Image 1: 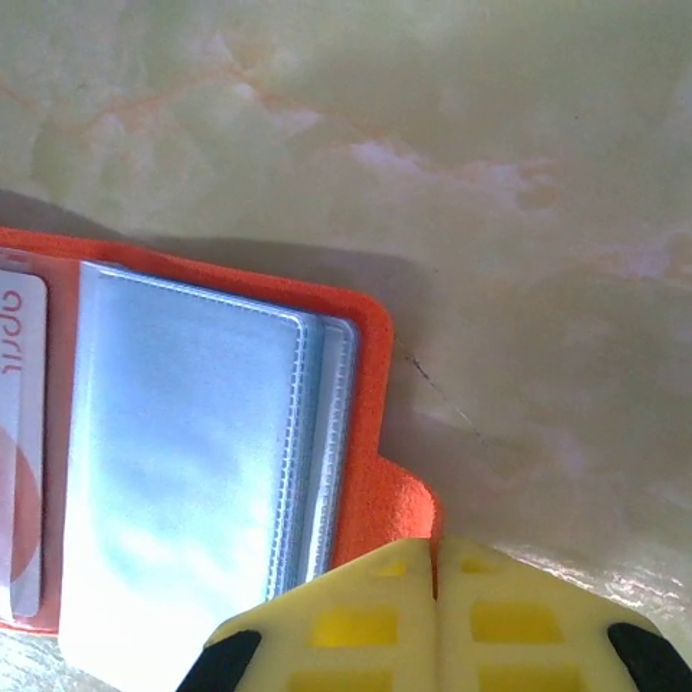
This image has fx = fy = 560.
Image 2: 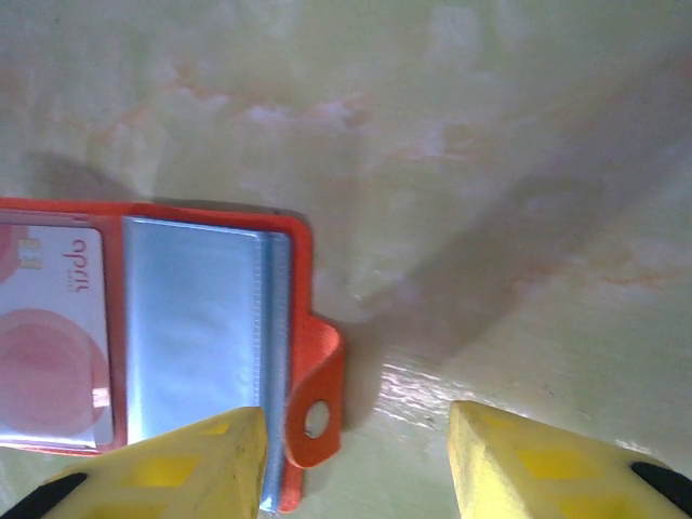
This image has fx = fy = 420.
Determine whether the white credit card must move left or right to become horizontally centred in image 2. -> Right
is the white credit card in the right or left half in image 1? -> Left
